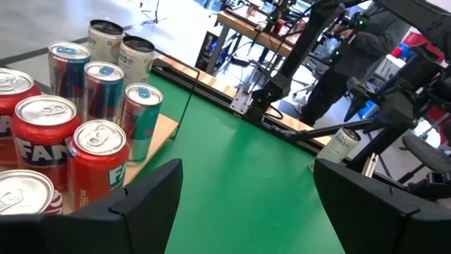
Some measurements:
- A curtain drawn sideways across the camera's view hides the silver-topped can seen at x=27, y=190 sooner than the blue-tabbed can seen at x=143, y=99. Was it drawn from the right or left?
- left
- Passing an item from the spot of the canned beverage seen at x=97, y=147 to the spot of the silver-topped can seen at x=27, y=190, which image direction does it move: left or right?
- left
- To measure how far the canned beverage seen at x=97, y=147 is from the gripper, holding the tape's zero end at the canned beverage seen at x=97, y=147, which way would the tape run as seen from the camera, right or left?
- right
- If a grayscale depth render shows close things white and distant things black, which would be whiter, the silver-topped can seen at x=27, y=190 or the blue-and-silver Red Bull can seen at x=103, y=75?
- the silver-topped can
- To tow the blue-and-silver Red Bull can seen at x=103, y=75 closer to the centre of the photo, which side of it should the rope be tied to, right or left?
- right
